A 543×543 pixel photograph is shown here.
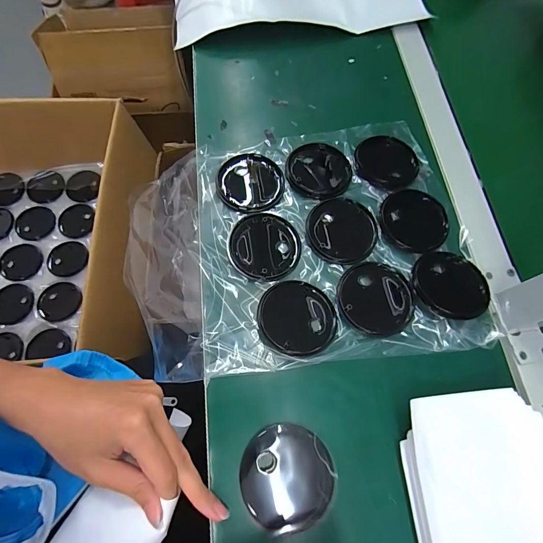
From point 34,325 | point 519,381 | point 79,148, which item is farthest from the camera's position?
point 79,148

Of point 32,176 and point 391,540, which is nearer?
point 391,540

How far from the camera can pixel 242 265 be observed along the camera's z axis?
34.6 cm

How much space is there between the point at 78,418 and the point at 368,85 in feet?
1.674

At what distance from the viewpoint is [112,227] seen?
50.8 cm

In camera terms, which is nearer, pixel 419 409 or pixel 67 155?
pixel 419 409

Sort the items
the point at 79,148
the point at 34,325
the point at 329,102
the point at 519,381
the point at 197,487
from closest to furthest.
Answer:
1. the point at 197,487
2. the point at 519,381
3. the point at 329,102
4. the point at 34,325
5. the point at 79,148

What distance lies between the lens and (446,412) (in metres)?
0.292

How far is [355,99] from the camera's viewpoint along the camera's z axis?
0.448 m

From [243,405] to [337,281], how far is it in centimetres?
15.2

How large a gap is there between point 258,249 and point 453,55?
63.7cm

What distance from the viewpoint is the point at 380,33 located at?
1.616 feet

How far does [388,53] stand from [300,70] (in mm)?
135

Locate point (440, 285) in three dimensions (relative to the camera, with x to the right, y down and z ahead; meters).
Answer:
(0.175, 0.015, 0.344)

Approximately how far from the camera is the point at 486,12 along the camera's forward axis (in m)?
0.616

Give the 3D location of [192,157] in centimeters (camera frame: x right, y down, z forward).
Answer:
(-9.3, -13.5, 39.1)

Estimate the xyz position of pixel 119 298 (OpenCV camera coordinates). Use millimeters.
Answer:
(-244, 44, 530)

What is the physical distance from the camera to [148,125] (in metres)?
0.939

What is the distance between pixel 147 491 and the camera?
0.259 meters

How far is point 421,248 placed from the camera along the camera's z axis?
0.362 metres

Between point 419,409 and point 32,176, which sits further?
point 32,176

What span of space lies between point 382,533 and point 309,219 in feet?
0.973

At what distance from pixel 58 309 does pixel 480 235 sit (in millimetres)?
700
